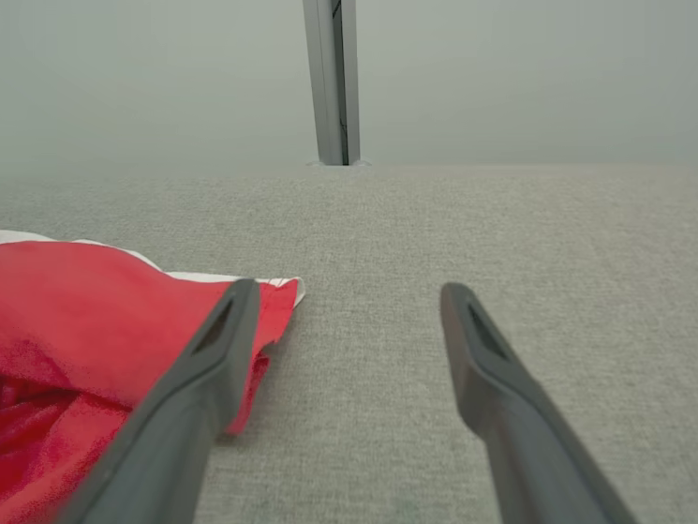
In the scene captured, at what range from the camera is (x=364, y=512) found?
0.15 metres

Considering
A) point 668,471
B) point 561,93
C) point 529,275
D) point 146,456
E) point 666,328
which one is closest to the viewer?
point 146,456

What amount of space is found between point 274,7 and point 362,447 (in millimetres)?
592

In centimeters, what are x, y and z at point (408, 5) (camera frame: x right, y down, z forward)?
(7.4, -32.3, 57.2)

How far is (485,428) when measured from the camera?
78 millimetres

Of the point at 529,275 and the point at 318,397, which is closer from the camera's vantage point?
the point at 318,397

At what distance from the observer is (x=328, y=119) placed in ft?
2.20

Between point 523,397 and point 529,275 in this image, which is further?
point 529,275

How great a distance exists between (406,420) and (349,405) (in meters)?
0.02

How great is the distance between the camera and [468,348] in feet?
0.28

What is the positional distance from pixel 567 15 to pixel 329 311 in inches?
21.30

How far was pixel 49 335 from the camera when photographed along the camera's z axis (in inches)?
6.58

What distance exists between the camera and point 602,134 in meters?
0.63

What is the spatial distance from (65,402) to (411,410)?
5.27 inches

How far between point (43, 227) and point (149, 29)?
42.8cm

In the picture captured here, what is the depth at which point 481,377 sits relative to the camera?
79 mm

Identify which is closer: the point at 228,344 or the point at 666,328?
the point at 228,344

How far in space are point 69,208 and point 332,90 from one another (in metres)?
0.41

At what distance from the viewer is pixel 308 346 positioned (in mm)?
207

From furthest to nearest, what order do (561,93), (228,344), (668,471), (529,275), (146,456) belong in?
(561,93), (529,275), (668,471), (228,344), (146,456)

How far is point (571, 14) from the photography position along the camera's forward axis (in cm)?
55.3

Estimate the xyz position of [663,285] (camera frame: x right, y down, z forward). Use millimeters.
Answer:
(164, 12, 233)

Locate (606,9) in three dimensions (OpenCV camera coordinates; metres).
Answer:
(0.313, -0.307, 0.545)
